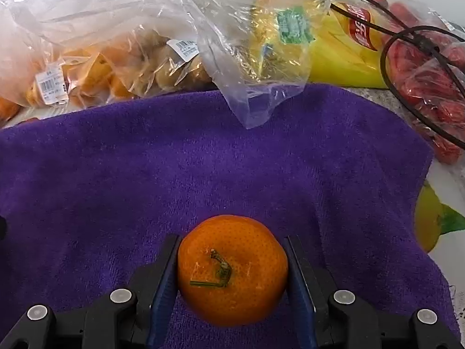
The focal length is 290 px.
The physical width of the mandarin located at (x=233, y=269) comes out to 0.038 metres.
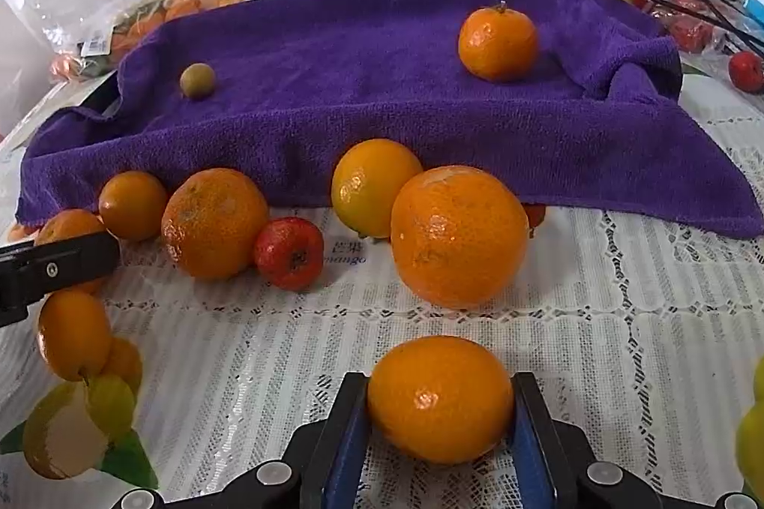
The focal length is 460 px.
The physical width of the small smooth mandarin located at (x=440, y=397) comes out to 0.034 metres.
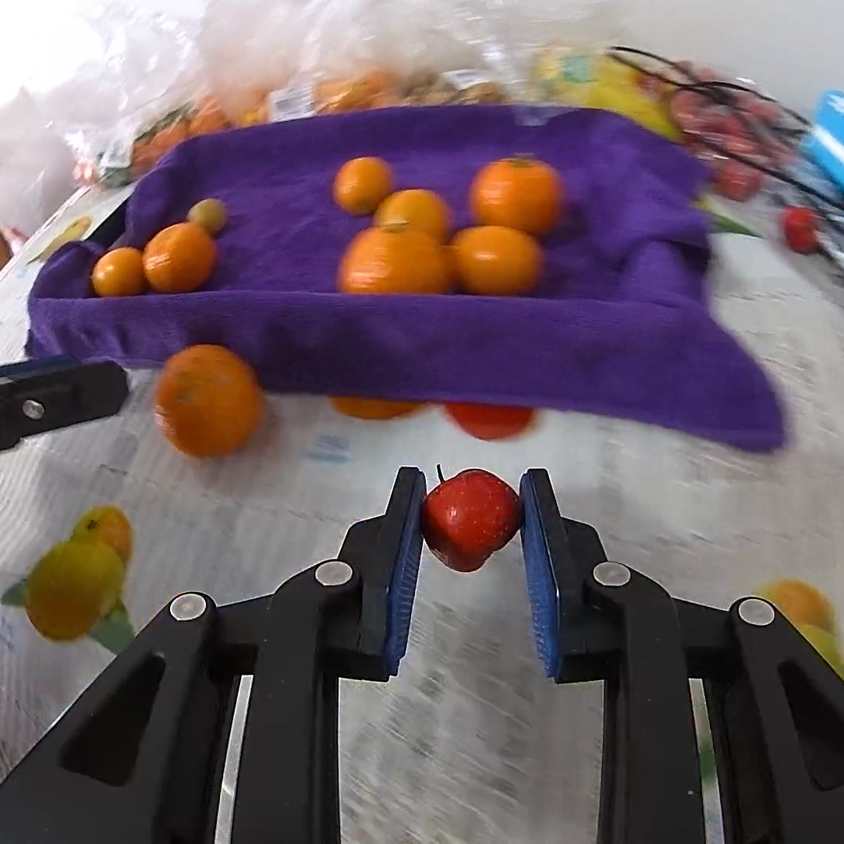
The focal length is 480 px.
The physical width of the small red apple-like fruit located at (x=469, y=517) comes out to 0.024 metres.
